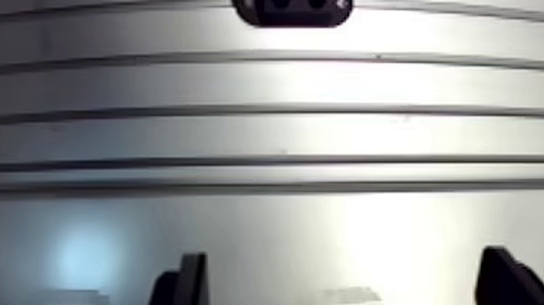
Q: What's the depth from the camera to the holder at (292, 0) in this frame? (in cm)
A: approx. 47.7 cm
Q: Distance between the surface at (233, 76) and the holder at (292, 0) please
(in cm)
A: approx. 9.0 cm
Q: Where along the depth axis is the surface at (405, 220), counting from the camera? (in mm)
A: approx. 557 mm
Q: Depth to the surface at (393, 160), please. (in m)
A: approx. 0.551 m
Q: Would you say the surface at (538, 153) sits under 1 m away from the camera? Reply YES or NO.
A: YES
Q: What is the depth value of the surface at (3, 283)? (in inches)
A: approx. 21.6 in
